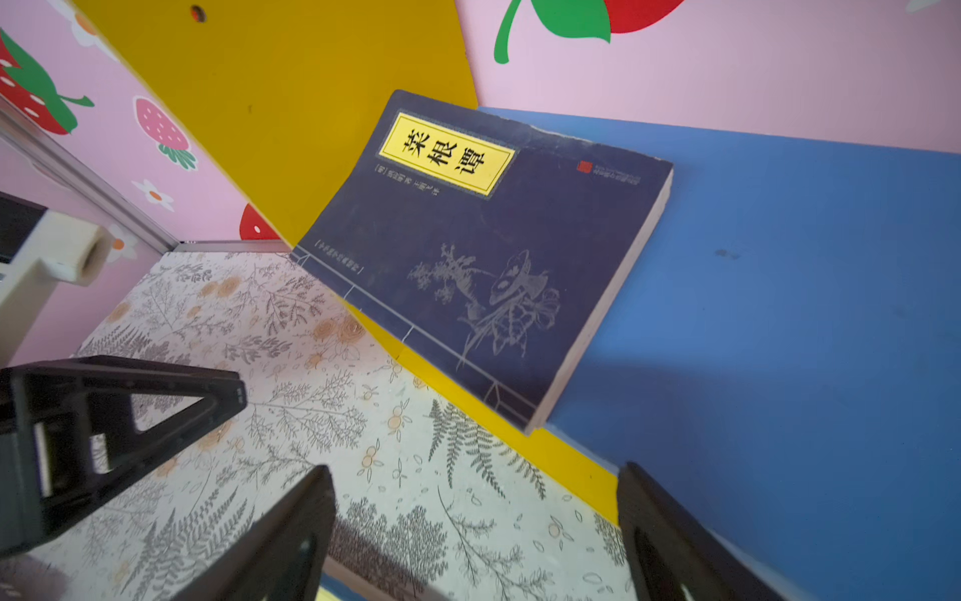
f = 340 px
Operator: Would the hand remain short of the rectangular yellow title label following a 240 mm forward move along its axis?
Robot: no
Operator: Find: distance between gripper tips and the thin navy book. (Unit: millimeters) Leave out the unit.
Robot: 109
Operator: side-to-side offset of the rectangular yellow title label from fingertips
(Unit: millimeters)
Robot: left: 5
Operator: Vertical misalignment, gripper frame, to the rectangular yellow title label: how much and which way? (Unit: millimeters)
Robot: up: 65
